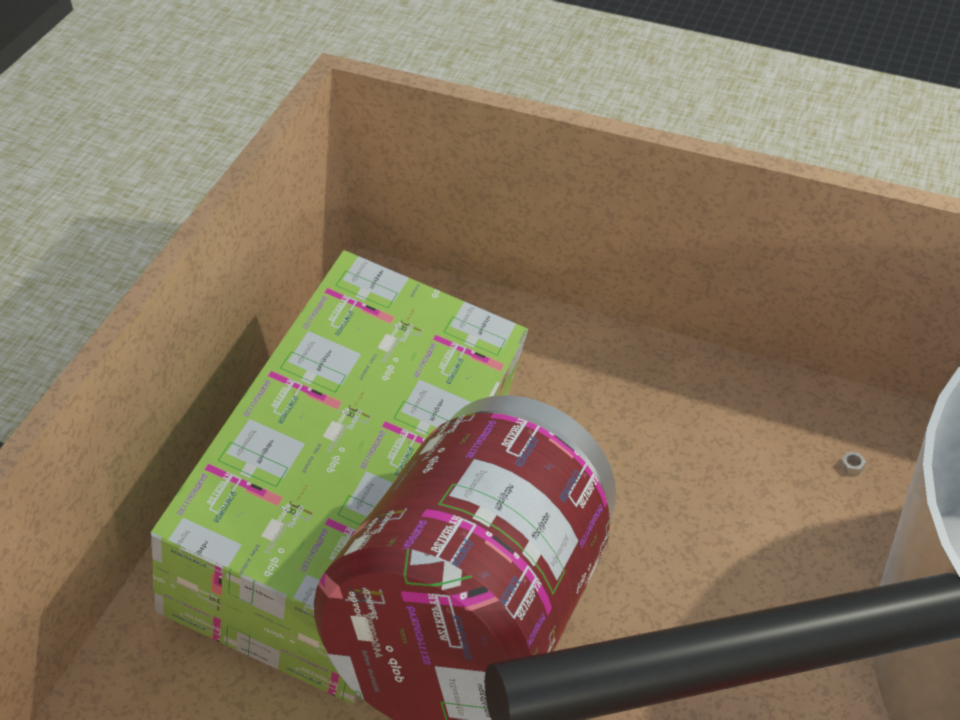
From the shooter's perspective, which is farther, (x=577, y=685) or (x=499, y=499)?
(x=499, y=499)

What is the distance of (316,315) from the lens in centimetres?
59.9

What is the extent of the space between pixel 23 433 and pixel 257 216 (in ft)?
0.543

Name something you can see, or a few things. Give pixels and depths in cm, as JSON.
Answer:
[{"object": "nut", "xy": [853, 458], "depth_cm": 63.8}, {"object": "jar", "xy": [467, 559], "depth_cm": 43.9}]

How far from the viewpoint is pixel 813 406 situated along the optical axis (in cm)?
66.3

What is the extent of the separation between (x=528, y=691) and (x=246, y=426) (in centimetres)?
20.1

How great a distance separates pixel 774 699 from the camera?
558 millimetres

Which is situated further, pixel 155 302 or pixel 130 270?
pixel 130 270

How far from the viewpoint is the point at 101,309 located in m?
0.723

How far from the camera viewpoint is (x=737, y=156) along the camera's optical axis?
0.608 meters

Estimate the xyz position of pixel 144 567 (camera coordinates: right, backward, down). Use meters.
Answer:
(-0.149, -0.608, 0.092)

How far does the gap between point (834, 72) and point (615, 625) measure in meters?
0.426

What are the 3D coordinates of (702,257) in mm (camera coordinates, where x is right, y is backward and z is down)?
(106, -654, -49)

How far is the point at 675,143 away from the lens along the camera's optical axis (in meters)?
0.615

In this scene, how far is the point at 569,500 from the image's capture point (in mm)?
483

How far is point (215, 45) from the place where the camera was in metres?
0.882

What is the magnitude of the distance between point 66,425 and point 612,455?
252 mm

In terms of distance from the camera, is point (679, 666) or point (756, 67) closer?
point (679, 666)
